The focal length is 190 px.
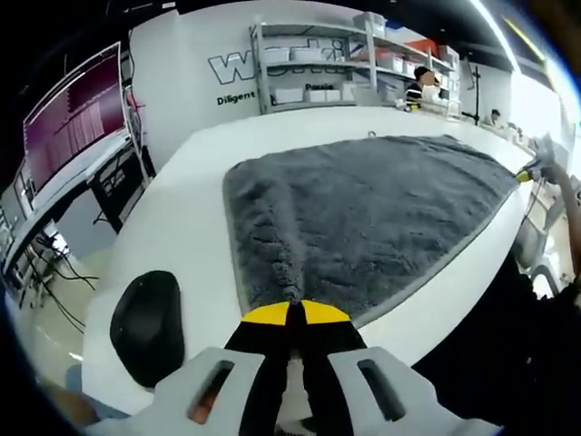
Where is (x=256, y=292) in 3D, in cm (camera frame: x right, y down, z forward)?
(-2.7, 5.4, 13.3)

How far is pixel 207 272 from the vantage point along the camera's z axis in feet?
0.51

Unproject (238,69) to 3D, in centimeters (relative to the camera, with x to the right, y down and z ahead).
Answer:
(-76.8, -210.0, 201.4)

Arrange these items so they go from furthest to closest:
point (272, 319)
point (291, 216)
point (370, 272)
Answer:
point (291, 216), point (370, 272), point (272, 319)

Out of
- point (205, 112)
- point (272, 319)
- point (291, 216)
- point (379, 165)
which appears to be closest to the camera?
point (272, 319)

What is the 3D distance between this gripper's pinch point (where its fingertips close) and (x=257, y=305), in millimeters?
25

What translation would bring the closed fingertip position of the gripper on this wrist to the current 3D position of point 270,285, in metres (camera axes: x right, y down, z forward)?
(-0.014, -0.002, 0.011)

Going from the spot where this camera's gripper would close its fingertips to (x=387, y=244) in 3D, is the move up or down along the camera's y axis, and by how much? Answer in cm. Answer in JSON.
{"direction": "up", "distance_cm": 2.9}

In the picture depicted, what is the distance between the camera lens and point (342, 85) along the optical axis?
232.6 cm

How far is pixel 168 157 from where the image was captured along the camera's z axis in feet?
7.29

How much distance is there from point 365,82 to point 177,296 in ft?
12.31

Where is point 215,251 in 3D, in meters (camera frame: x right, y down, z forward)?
(-0.075, 0.031, 0.175)

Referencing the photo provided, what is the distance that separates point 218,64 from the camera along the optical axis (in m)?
1.85

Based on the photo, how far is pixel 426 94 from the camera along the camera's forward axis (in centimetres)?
98.0

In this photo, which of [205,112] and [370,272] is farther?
[205,112]

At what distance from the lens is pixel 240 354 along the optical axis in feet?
0.20

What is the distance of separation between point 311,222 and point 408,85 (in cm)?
448.7

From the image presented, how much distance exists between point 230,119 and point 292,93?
960 mm

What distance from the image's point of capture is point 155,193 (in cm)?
32.5

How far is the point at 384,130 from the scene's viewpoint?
490 mm

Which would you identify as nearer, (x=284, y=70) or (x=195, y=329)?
(x=195, y=329)

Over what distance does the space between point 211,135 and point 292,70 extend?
7.966ft

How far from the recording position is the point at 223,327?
4.52 inches

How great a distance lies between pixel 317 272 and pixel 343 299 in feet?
0.09

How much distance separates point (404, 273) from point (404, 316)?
0.03 m

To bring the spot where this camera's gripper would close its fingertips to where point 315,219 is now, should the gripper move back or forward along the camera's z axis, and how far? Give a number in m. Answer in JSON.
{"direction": "forward", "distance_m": 0.062}
